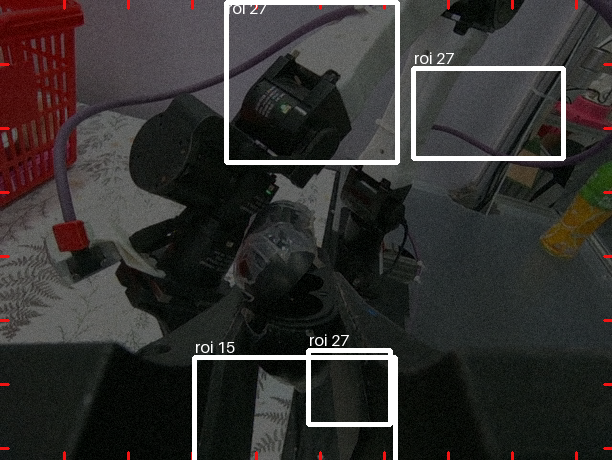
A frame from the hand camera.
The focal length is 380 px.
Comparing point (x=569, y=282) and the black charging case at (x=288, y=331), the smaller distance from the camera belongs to the black charging case at (x=288, y=331).
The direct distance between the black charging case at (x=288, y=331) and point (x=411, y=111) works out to forty centimetres.
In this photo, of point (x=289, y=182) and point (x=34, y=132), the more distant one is point (x=289, y=182).
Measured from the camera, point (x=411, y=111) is forty-three centimetres away.
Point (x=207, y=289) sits thirty-one centimetres from the camera.
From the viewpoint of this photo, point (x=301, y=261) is ten centimetres away.
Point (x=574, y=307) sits sixty-one centimetres from the camera.
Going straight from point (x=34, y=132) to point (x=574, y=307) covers eighty-seven centimetres.
